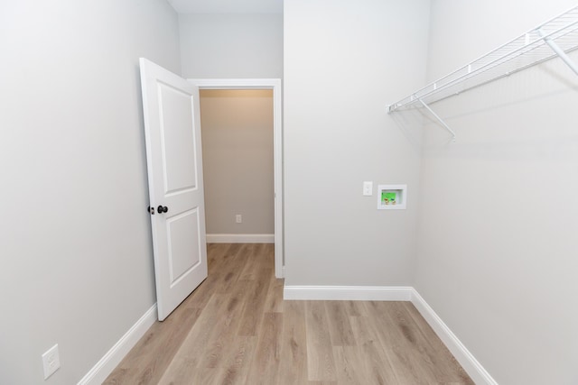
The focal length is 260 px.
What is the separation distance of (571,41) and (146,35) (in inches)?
99.8

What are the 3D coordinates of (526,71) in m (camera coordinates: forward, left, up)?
(1.22, -1.10, 0.56)

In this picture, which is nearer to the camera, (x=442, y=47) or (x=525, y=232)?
(x=525, y=232)

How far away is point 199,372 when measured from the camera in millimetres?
1641

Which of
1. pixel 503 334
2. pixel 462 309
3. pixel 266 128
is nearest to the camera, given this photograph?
pixel 503 334

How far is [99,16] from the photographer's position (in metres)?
1.58

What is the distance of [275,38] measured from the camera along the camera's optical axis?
2682 millimetres

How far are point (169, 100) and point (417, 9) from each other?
212 cm

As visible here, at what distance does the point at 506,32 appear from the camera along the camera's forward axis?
4.35ft

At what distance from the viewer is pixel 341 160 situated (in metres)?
2.27

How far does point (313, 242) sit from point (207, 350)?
1.16 metres

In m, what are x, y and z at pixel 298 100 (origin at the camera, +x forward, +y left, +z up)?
(2.21, -0.08, 0.77)

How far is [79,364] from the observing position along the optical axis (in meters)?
1.45

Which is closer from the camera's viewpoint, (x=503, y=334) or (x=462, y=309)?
(x=503, y=334)

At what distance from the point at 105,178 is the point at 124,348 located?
1144 mm

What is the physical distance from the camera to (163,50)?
7.68 feet

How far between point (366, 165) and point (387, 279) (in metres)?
1.07

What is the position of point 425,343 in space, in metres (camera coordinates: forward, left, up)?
(1.87, -0.97, -1.07)

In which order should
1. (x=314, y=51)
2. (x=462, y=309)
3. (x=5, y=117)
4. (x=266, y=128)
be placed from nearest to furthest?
(x=5, y=117) < (x=462, y=309) < (x=314, y=51) < (x=266, y=128)

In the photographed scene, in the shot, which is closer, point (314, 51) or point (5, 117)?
point (5, 117)

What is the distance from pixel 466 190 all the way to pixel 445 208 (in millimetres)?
276

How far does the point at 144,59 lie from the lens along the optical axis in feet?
6.12

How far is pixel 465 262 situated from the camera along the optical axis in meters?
1.67
